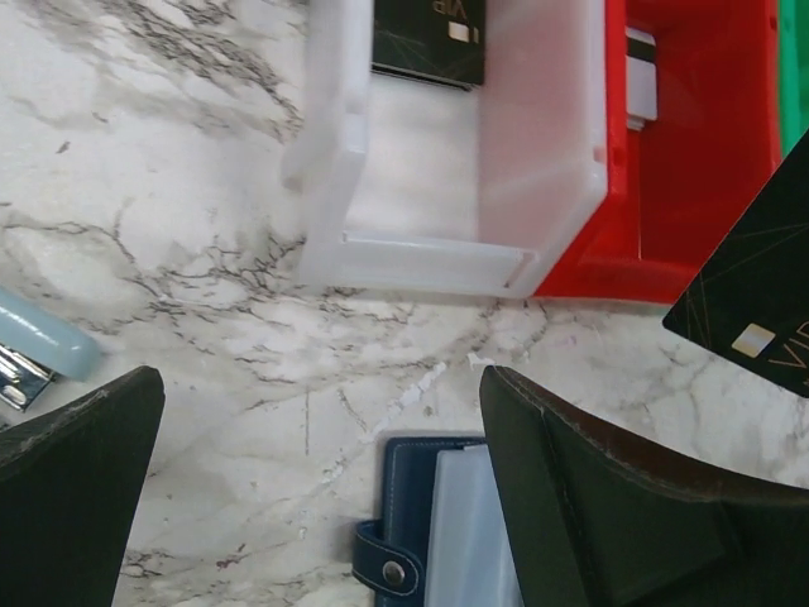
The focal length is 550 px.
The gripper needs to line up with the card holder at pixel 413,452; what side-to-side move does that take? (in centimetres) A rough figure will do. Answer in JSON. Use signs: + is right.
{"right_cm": 4}
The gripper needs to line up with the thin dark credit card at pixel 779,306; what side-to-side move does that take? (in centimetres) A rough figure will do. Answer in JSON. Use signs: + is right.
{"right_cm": 15}
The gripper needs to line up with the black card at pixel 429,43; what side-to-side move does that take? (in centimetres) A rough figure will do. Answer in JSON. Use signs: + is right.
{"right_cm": 5}
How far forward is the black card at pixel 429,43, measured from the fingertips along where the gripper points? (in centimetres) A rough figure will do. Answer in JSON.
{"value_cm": 20}
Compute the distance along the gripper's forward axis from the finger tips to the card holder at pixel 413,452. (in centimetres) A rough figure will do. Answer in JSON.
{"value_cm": 3}
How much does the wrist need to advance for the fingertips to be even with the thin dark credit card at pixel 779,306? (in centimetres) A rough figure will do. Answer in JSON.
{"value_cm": 3}
